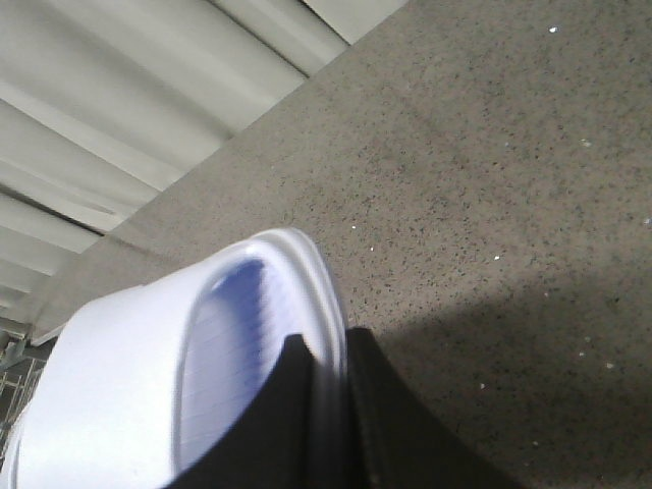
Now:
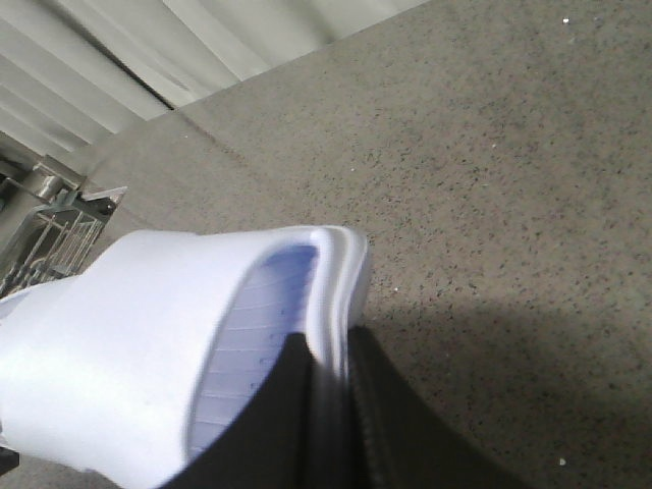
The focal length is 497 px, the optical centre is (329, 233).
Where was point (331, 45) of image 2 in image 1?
[232, 139]
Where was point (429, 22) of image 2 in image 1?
[304, 101]
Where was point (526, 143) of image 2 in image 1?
[397, 168]
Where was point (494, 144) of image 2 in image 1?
[375, 176]
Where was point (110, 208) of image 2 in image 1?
hidden
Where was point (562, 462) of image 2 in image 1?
[479, 385]
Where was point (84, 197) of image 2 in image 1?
[33, 343]
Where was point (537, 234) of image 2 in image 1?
[420, 230]
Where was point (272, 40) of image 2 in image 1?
[180, 149]
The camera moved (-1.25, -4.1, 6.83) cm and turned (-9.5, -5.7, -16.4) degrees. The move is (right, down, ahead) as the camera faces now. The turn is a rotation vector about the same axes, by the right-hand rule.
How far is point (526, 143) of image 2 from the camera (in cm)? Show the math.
In image 1: (397, 168)
Lens distortion: small
With the camera's turn undone = (397, 168) rotated by (9.5, 5.7, 16.4) degrees = (480, 111)
Shift in x = 480 - 526 = -46 px
Pixels from centre = 480 - 329 = 151 px
Depth = (focal length * move right - pixels from centre * move ahead) / shift = (497 * (-1.25) - 151 * 6.83) / (-46) = (-621.25 - 1031.33) / (-46) = -1652.58 / (-46) = 35.9 cm
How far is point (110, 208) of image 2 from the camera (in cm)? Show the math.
In image 1: hidden, so can't triangulate
Depth by eye: about 92.9 cm
